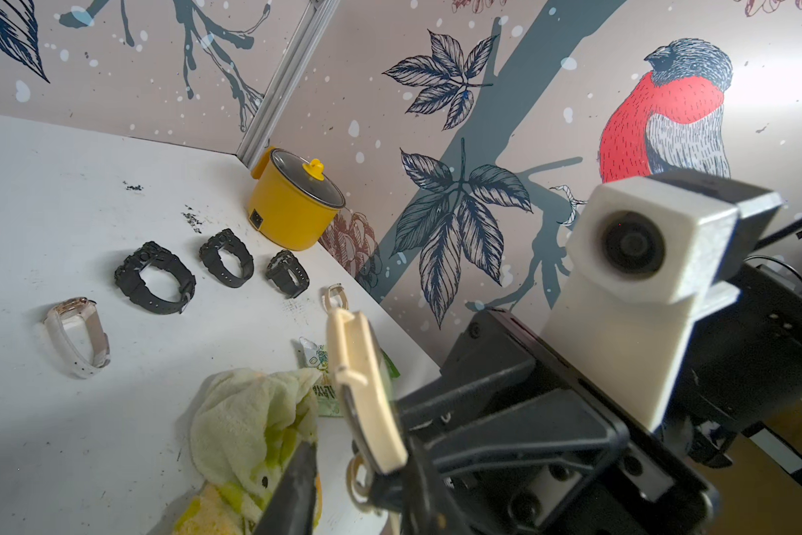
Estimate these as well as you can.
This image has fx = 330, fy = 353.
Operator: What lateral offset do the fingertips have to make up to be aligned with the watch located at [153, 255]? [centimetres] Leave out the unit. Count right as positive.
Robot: -23.1
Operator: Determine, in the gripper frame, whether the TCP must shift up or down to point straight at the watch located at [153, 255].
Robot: down
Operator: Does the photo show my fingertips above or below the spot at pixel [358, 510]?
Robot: above
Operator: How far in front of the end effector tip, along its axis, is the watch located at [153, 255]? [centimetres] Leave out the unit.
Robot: 27.9
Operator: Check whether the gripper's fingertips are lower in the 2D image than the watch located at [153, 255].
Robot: yes
